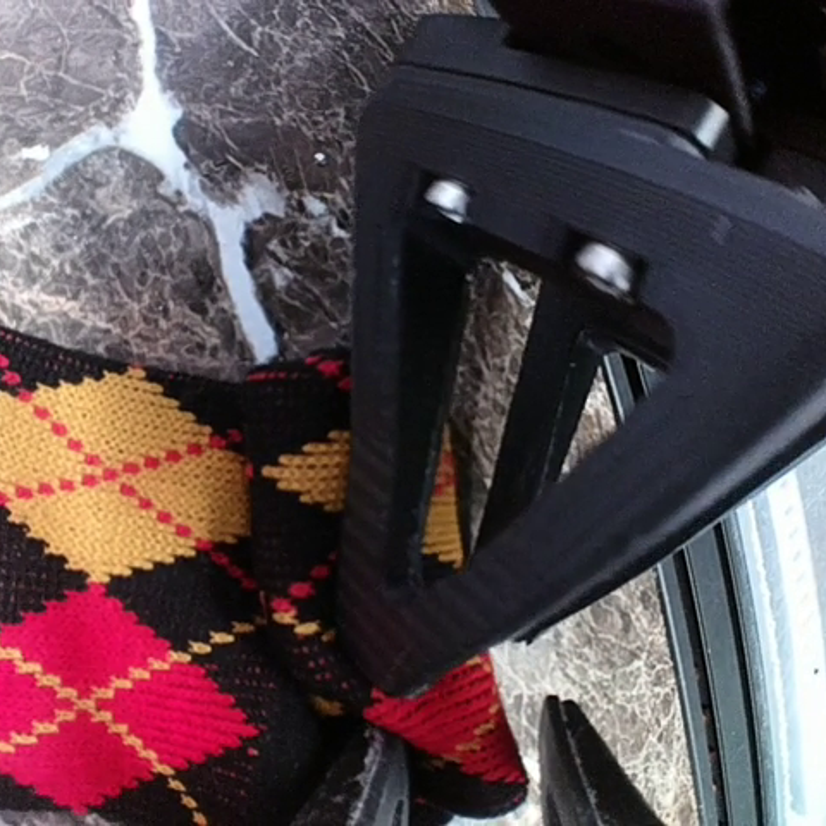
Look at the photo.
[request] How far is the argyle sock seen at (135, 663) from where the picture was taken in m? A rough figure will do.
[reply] 0.07 m
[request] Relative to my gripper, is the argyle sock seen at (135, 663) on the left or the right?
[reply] left
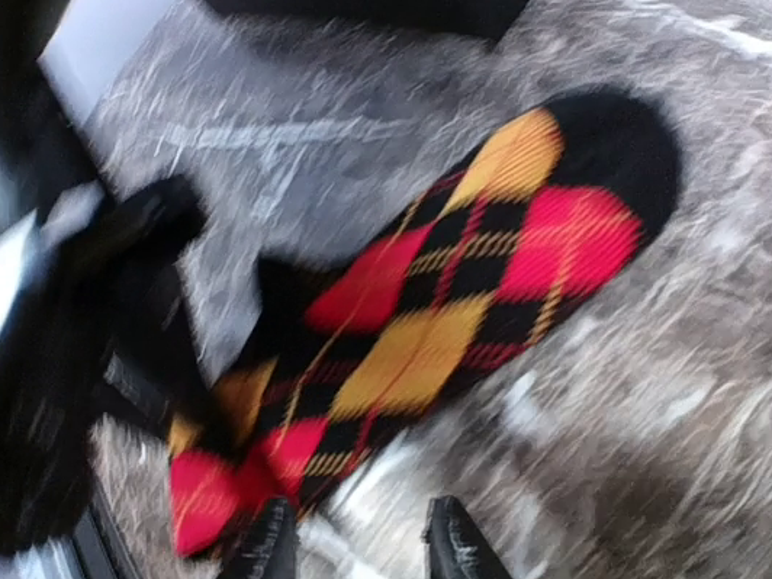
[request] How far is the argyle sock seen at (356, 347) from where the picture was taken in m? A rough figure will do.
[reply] 0.17 m
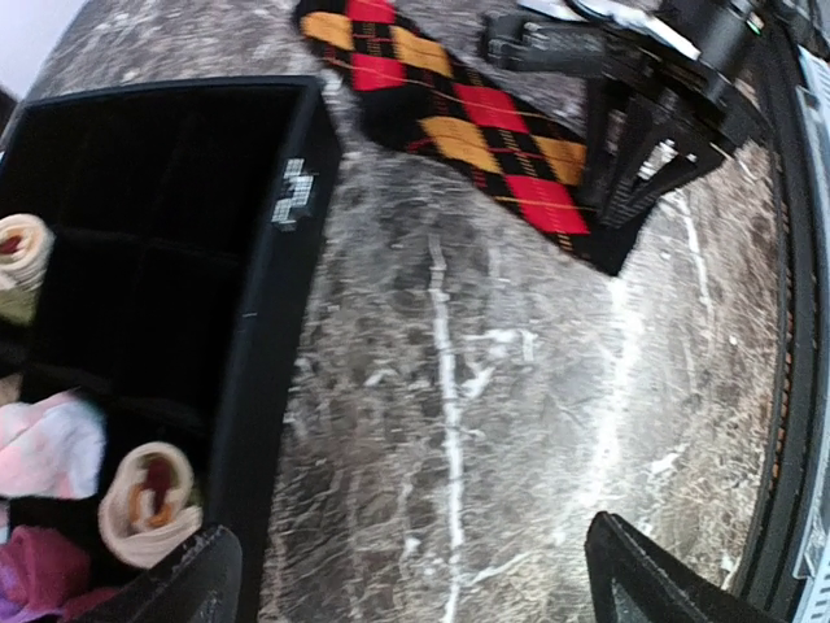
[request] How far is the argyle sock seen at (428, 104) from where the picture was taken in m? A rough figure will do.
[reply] 0.27 m
